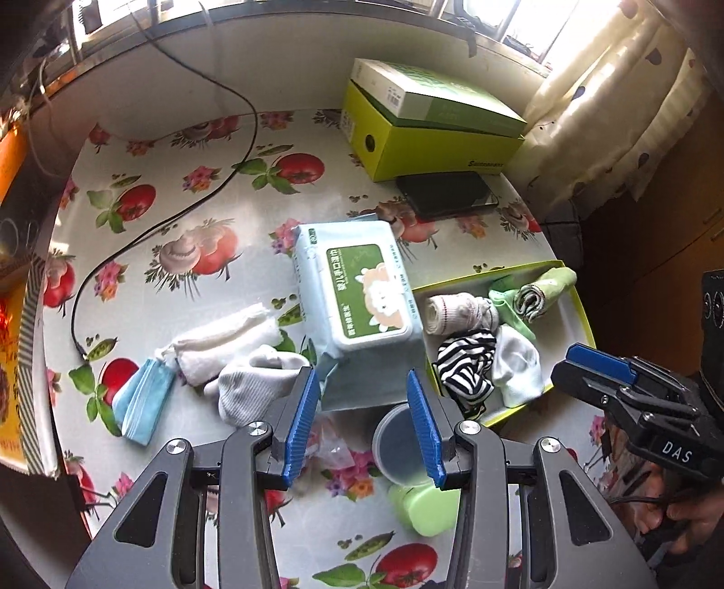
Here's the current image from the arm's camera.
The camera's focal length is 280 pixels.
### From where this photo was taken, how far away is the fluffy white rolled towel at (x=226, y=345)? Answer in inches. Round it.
9

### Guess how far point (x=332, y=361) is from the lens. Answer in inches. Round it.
8

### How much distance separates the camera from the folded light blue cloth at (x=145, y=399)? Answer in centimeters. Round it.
19

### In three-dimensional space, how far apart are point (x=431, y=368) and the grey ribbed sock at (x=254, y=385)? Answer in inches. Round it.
6

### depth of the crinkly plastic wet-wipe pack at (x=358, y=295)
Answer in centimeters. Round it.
22

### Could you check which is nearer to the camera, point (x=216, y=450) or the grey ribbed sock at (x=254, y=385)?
point (x=216, y=450)

